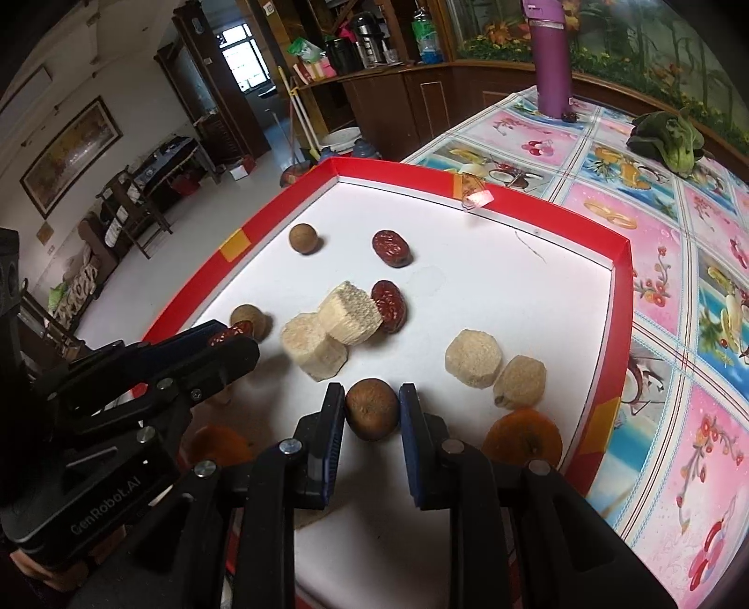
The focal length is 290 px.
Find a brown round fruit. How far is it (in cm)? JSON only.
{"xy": [373, 411], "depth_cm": 10.4}
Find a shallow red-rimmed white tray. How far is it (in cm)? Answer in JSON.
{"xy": [521, 269], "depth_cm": 15.5}
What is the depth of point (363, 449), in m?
0.118
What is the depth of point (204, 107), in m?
2.757
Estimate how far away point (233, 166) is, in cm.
265.0
